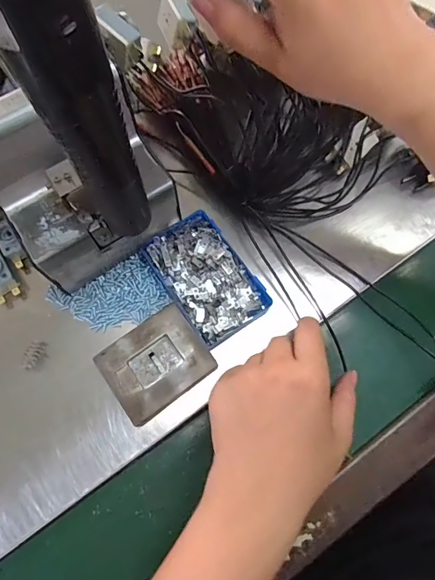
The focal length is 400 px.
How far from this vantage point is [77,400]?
13.06 inches

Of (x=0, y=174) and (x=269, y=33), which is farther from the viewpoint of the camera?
(x=0, y=174)

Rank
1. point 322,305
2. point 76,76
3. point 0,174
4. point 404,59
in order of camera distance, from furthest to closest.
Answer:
point 322,305
point 0,174
point 404,59
point 76,76

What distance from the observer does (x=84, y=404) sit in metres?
0.331

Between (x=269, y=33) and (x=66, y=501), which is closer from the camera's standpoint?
(x=269, y=33)

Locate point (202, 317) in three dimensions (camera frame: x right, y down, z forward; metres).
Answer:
(-0.013, 0.024, 0.343)

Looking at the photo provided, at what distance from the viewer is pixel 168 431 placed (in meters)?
0.330

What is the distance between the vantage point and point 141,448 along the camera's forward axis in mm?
323

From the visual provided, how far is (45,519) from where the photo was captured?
306 millimetres

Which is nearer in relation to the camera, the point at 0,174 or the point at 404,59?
the point at 404,59

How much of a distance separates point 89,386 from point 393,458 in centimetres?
25.9

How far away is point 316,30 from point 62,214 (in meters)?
0.207

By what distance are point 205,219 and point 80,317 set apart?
0.474 feet

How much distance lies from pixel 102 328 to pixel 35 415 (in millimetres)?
88

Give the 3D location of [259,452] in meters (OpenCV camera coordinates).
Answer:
(0.026, 0.100, 0.248)

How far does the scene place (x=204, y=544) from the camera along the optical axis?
24.1 cm

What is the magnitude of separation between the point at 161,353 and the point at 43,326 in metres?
0.116

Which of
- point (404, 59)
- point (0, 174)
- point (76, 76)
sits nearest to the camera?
point (76, 76)

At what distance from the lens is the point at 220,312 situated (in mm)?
346

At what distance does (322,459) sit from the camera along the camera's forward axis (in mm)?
257

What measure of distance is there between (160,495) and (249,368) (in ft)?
0.474

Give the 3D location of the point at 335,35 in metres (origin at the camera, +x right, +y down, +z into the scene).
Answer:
(0.062, -0.133, 0.206)

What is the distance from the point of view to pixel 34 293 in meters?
0.372
